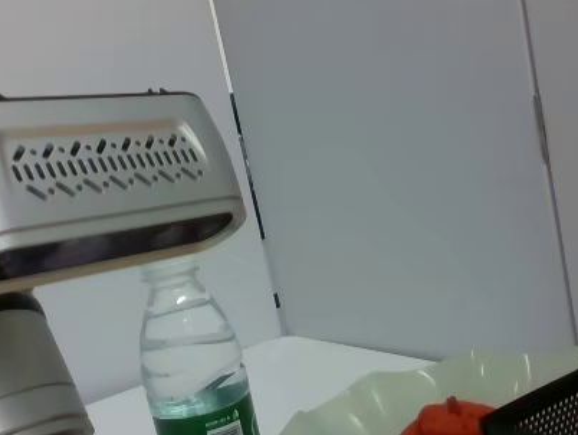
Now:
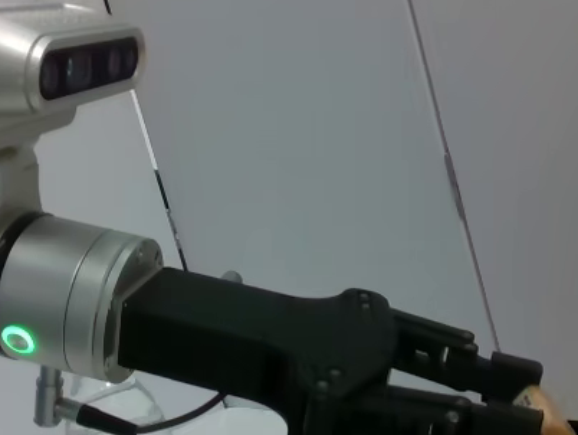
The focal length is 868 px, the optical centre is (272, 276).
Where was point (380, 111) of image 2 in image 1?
[470, 45]
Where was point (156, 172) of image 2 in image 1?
[231, 95]
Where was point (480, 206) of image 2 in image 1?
[567, 149]
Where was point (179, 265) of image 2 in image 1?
[247, 193]
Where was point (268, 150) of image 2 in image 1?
[349, 80]
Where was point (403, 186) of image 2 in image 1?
[487, 124]
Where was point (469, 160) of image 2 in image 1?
[560, 100]
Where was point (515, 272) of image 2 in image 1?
out of view
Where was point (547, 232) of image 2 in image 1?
out of view
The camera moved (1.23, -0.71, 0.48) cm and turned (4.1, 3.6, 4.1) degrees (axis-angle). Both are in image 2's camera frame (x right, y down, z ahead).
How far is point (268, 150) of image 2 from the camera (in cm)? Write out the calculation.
Match in image 1: (349, 80)
Lens distortion: small
Corrected for the turn = (349, 80) rotated by (-4.1, -3.6, -4.1) degrees = (282, 142)
Parallax in x = 282 - 268 = 14 px
Pixels from centre = 282 - 272 = 10 px
Depth = (focal length * move right - pixels from centre * move ahead) / parallax = (868 * 1.23 - 10 * 0.48) / 14 = (1067.64 - 4.8) / 14 = 1062.84 / 14 = 75.9 cm
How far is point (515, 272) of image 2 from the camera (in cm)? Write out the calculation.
Match in image 1: out of view, so can't triangulate
Depth by eye: about 59.8 cm
